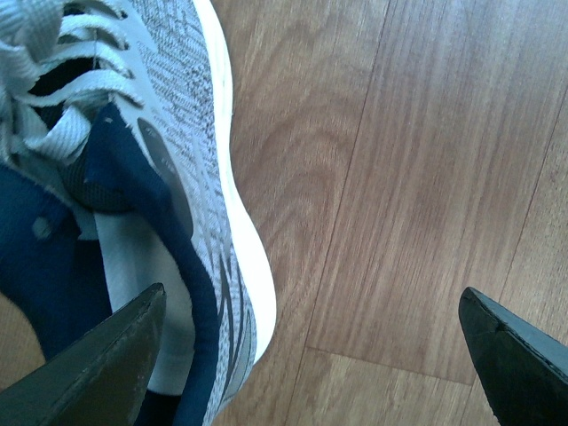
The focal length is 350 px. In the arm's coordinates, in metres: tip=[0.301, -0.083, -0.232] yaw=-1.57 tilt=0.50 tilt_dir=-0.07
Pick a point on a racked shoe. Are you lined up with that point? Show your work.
Racked shoe: pixel (117, 88)
Going straight down, the gripper lands at: (290, 252)
Gap right in the picture: about -0.055 m
Gap up in the picture: about 0.057 m
Picture right, in the arm's axes = (cos(yaw), sin(yaw)) = (cos(-1.57), sin(-1.57)) = (0.001, -1.000)
Picture up, in the arm's axes = (-sin(yaw), cos(yaw)) = (1.000, 0.001)
Move = gap right * picture right + gap up * picture up = -0.055 * (0.001, -1.000) + 0.057 * (1.000, 0.001) = (0.057, 0.055) m
Target = tip + move = (0.301, -0.083) + (0.057, 0.055) = (0.358, -0.028) m
Length of the move = sqrt(0.057^2 + 0.055^2) = 0.079 m
Lined up (within 0.02 m)? 0.079 >= 0.02, so no
